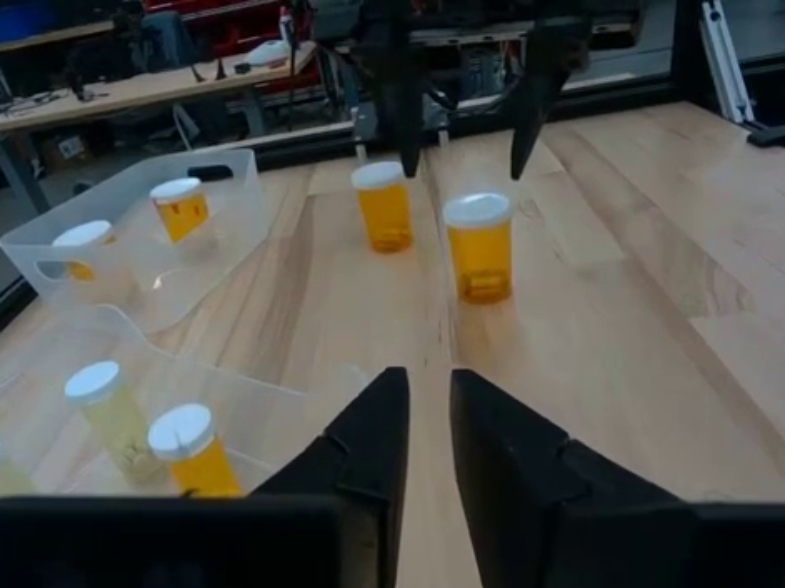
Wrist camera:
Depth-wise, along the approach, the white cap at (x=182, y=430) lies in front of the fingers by 9.4 centimeters.
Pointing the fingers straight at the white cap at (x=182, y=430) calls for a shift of 9.5 centimeters to the left and 6.8 centimeters down.
